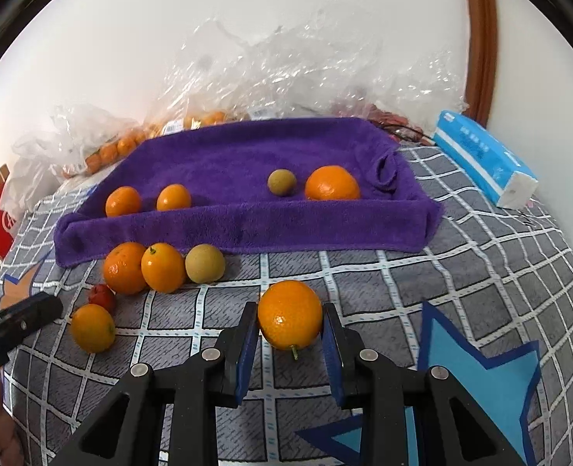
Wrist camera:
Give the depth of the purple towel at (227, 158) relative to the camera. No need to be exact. around 29 cm
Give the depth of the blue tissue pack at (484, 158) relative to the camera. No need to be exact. around 20 cm
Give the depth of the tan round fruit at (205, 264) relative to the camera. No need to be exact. around 15 cm
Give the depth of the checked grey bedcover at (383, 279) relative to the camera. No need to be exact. around 15 cm
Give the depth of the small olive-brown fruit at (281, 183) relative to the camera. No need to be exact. around 21 cm
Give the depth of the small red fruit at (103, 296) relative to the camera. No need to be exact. around 13 cm
